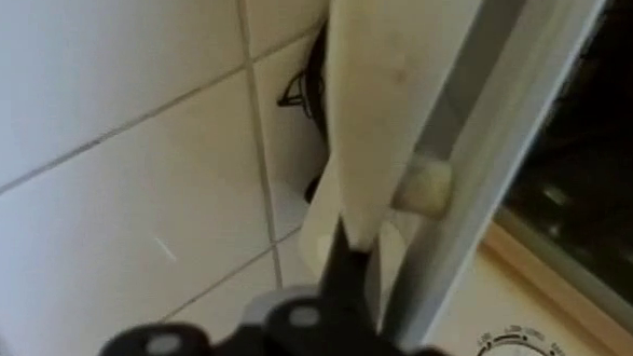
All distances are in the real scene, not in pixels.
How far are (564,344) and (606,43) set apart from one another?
174mm

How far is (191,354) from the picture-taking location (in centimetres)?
11.1

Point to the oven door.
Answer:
[555, 29]

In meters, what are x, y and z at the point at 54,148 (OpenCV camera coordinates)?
(-0.080, -0.010, 0.265)

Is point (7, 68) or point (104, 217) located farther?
point (104, 217)

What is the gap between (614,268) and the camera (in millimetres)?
281

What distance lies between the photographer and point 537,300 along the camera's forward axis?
0.264 meters

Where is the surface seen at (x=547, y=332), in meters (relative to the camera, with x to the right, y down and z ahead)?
(0.078, 0.053, 0.262)

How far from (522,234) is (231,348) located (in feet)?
0.592

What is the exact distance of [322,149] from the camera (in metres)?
0.360

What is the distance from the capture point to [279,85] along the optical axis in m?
0.315

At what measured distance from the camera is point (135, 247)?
12.68 inches

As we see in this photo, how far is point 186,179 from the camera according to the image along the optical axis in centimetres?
31.6

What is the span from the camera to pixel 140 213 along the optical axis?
0.312 m

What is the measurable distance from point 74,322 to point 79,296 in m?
0.014

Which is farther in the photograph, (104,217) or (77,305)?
(77,305)

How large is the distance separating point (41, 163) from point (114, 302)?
0.089m
